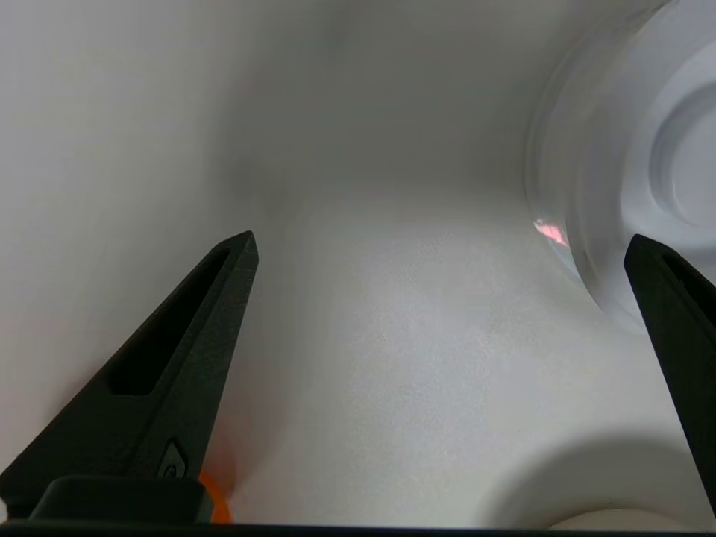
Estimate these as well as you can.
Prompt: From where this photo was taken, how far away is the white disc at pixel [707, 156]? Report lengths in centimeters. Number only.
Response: 14.1

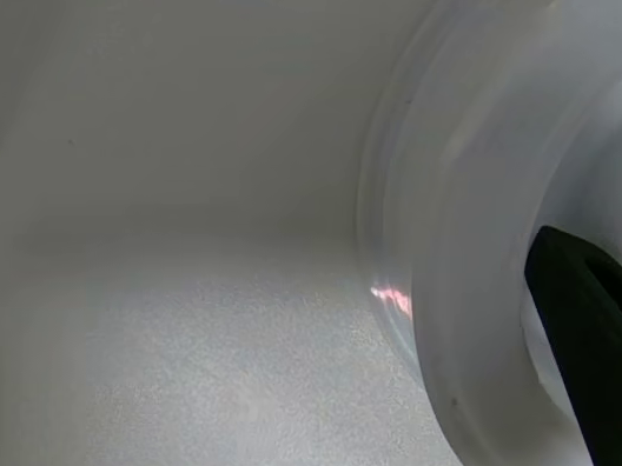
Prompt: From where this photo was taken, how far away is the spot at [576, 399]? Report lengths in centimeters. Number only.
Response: 11.8

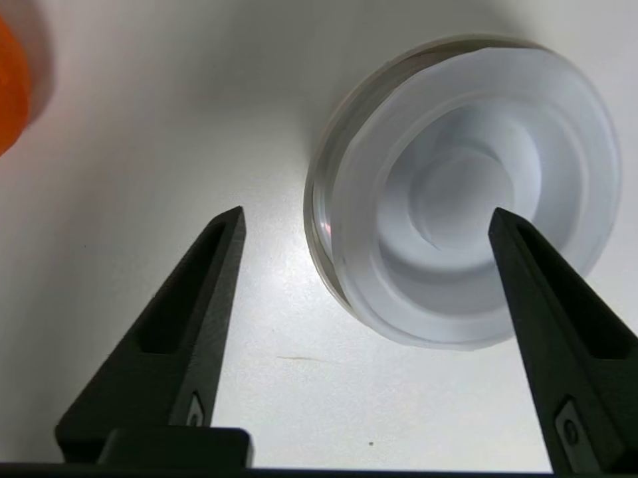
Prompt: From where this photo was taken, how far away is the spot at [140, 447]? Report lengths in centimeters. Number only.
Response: 6.2

